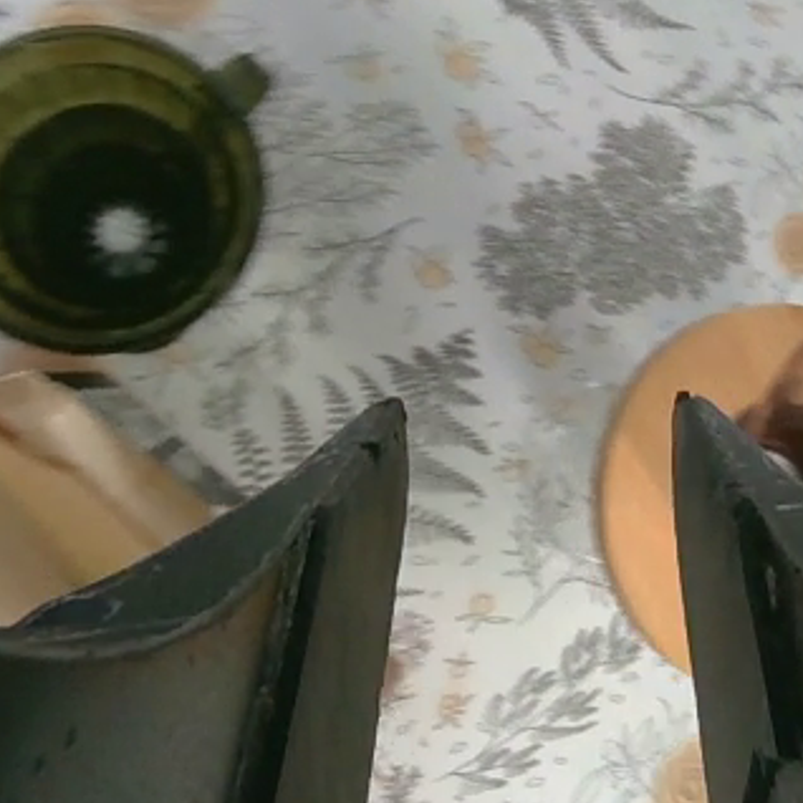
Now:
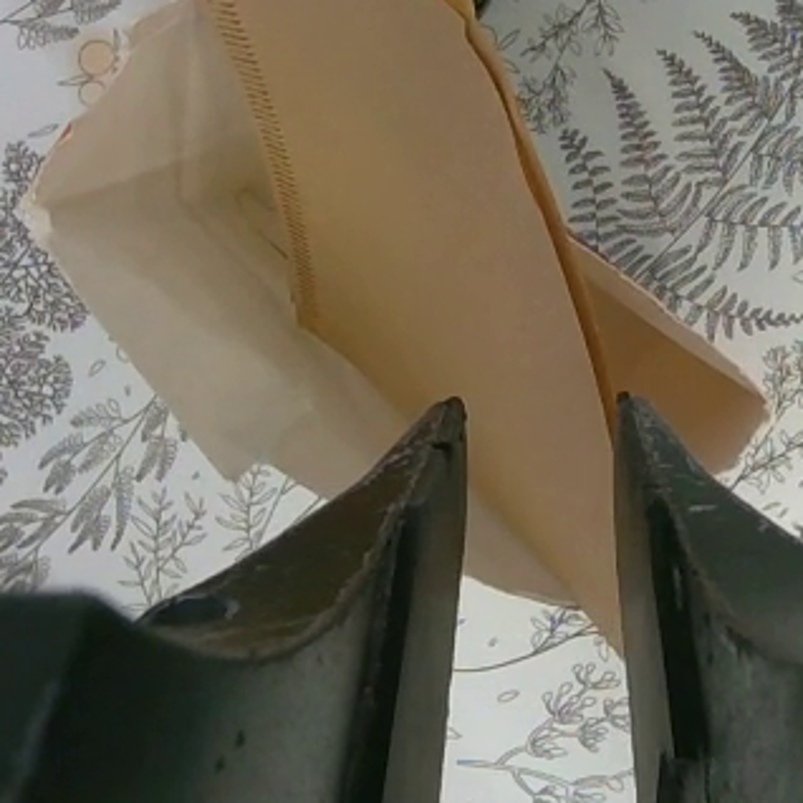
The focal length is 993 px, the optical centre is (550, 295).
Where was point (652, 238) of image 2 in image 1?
hidden
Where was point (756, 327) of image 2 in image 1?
hidden
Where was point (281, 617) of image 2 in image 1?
on the gripper
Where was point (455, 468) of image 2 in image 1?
on the gripper
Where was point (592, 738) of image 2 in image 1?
out of view
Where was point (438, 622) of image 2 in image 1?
on the gripper
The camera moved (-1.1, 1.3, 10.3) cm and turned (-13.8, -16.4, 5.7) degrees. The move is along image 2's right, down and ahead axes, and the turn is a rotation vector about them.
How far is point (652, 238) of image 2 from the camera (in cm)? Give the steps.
Match in image 1: hidden, so can't triangulate
Depth ≈ 31.4 cm
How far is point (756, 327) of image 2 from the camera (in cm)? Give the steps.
Match in image 1: hidden, so can't triangulate
Depth ≈ 31.7 cm
